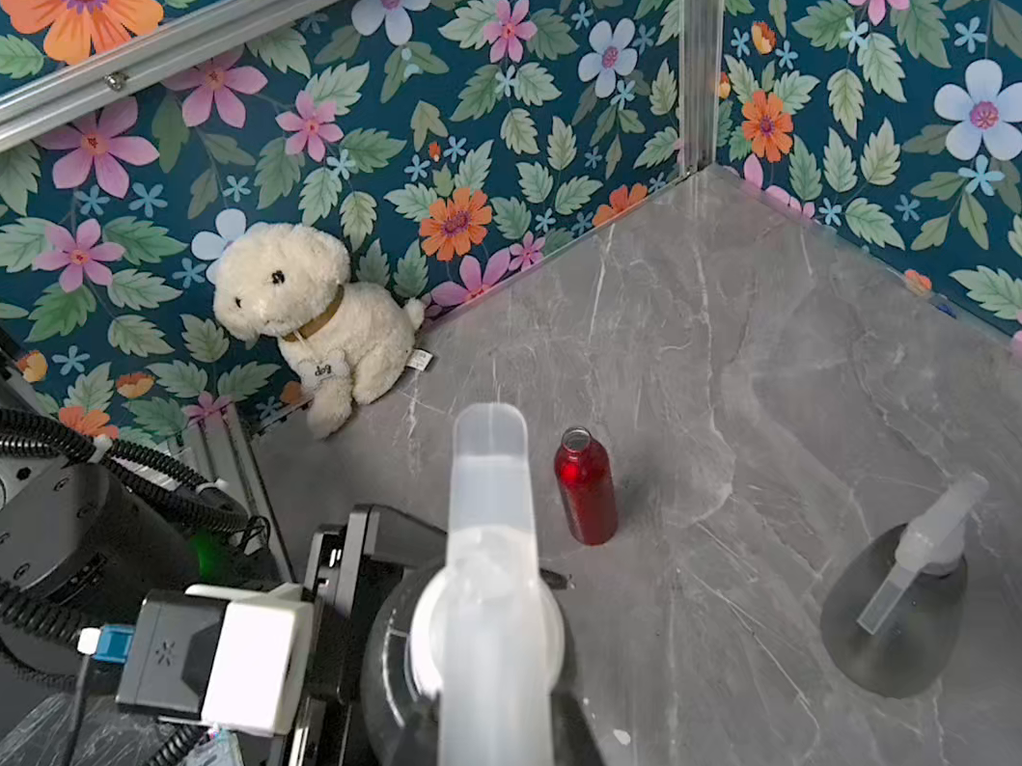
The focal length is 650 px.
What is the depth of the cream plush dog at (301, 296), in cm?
68.6
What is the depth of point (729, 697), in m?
0.503
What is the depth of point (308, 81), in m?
0.656
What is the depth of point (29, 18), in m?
0.524
